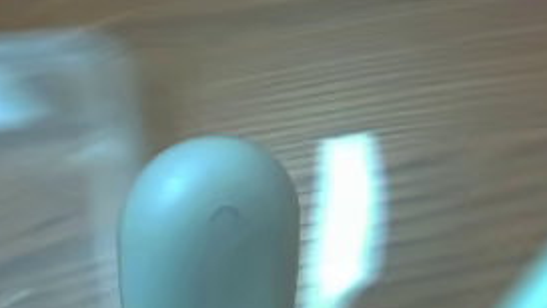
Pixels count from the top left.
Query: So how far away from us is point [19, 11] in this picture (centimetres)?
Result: Roughly 36.5 cm.
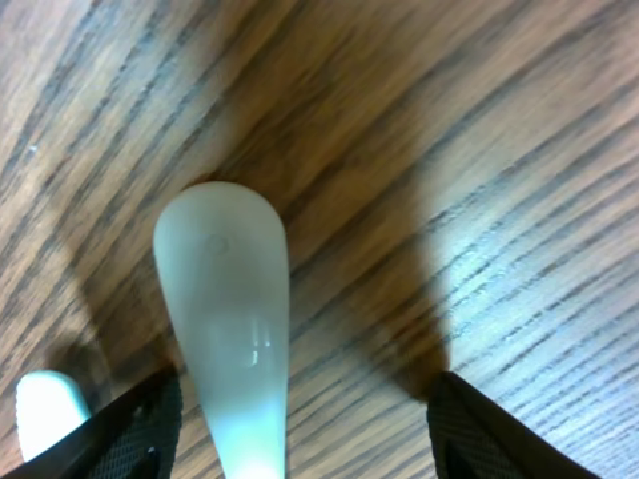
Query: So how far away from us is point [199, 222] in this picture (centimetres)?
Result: Roughly 7.1 cm.
